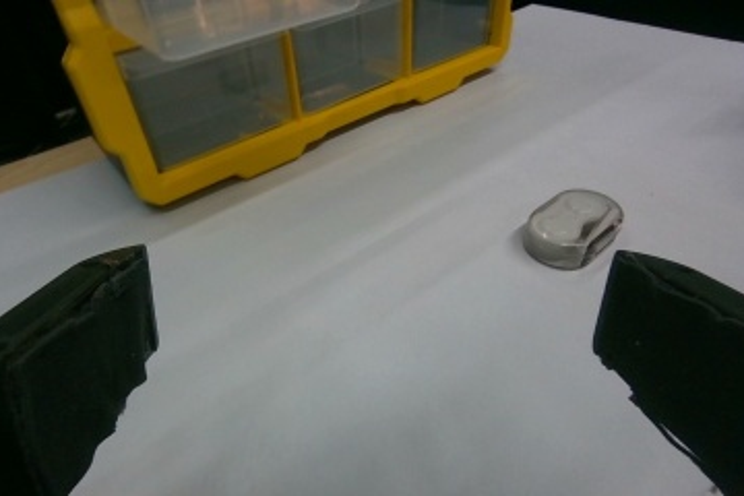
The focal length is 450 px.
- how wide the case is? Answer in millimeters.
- 43 mm
